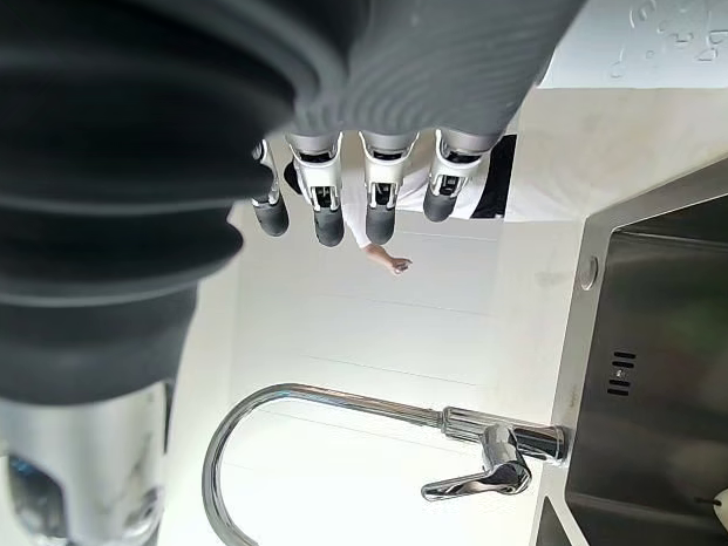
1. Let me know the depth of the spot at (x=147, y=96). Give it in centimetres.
5 centimetres
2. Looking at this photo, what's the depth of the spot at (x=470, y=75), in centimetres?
8 centimetres
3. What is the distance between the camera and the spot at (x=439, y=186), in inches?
7 inches
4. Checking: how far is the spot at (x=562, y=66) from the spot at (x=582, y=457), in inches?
14 inches
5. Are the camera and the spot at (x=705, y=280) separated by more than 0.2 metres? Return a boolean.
True
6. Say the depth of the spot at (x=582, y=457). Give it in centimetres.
38 centimetres
